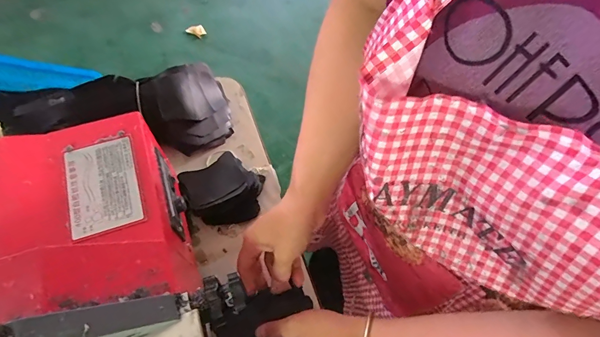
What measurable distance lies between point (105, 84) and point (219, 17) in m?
1.316

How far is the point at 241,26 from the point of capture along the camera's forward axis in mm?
1715

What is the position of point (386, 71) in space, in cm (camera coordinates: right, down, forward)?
(5.0, -5.6, 20.8)

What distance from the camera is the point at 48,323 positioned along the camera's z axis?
233 mm

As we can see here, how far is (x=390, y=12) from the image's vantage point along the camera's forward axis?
8.90 inches

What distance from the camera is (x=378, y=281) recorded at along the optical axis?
45.6 centimetres

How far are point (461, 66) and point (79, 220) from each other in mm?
345

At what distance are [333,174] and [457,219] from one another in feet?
0.536

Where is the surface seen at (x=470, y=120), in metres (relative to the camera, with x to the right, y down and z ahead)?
(0.095, -0.027, 0.201)

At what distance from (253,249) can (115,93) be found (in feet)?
1.062

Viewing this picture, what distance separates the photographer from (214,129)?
1.899ft

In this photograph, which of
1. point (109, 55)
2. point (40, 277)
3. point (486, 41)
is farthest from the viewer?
point (109, 55)

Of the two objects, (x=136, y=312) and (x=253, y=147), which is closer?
(x=136, y=312)

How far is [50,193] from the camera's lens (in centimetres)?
35.0

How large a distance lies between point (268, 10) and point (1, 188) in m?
1.591

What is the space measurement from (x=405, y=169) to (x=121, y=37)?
1.565 meters

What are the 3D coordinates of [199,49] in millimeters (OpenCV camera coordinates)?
(-469, -554, 1679)

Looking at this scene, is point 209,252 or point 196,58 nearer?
point 209,252

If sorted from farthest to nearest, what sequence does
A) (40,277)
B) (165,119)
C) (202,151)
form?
(202,151)
(165,119)
(40,277)

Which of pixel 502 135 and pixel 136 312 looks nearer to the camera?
pixel 502 135

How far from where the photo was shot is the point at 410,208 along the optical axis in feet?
0.827

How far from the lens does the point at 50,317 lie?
0.235 meters

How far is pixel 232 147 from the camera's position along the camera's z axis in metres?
0.601
